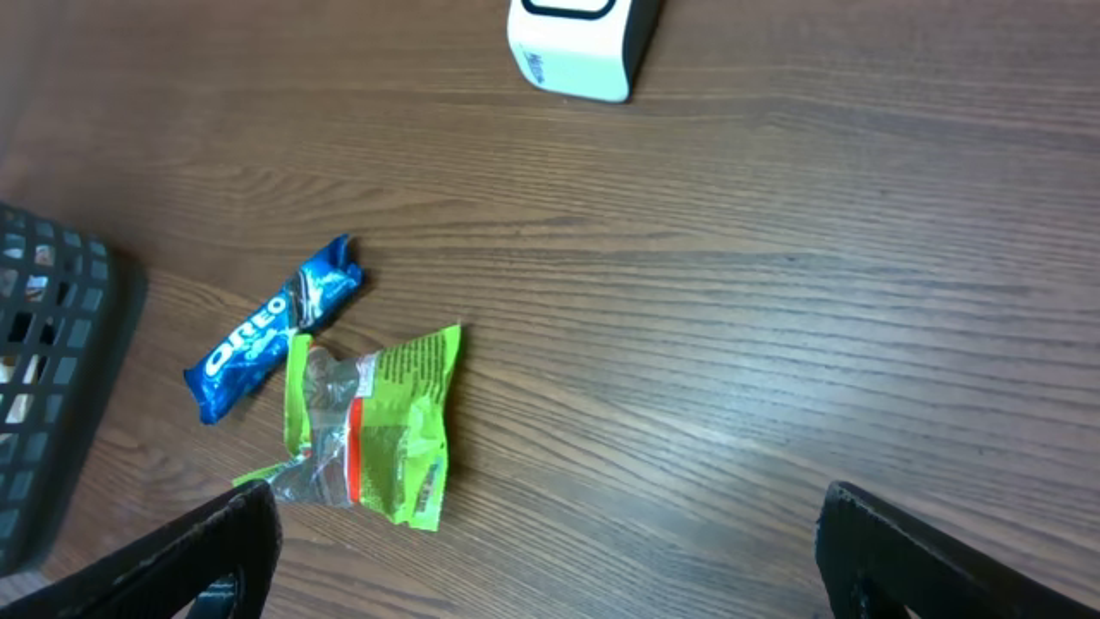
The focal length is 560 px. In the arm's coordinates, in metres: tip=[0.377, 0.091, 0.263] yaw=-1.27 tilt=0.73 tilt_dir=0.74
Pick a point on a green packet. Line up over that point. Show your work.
Green packet: at (365, 437)
Going straight down, the gripper lands at: (701, 455)
Offset right in the image: about -0.216 m
Offset up in the image: about 0.008 m
Image right, in the arm's axes = (cos(yaw), sin(yaw)) = (cos(-1.27), sin(-1.27)) = (0.296, -0.955)
Image up, in the arm's axes = (-sin(yaw), cos(yaw)) = (0.955, 0.296)
Move = offset right * image right + offset up * image up = -0.216 * (0.296, -0.955) + 0.008 * (0.955, 0.296) = (-0.056, 0.209) m
New position = tip + move = (0.377, 0.091) + (-0.056, 0.209) = (0.321, 0.300) m
Distance to move = sqrt((-0.056)^2 + 0.209^2) = 0.216 m
Lined up already (within 0.02 m)? 0.216 >= 0.02, so no
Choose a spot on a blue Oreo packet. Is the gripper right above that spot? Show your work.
Blue Oreo packet: at (243, 360)
Going straight down, the gripper lands at: (701, 455)
Offset right in the image: about -0.358 m
Offset up in the image: about 0.067 m
Image right, in the arm's axes = (cos(yaw), sin(yaw)) = (cos(-1.27), sin(-1.27)) = (0.296, -0.955)
Image up, in the arm's axes = (-sin(yaw), cos(yaw)) = (0.955, 0.296)
Move = offset right * image right + offset up * image up = -0.358 * (0.296, -0.955) + 0.067 * (0.955, 0.296) = (-0.042, 0.362) m
New position = tip + move = (0.377, 0.091) + (-0.042, 0.362) = (0.335, 0.453) m
Distance to move = sqrt((-0.042)^2 + 0.362^2) = 0.364 m
Lined up (within 0.02 m)? 0.364 >= 0.02, so no
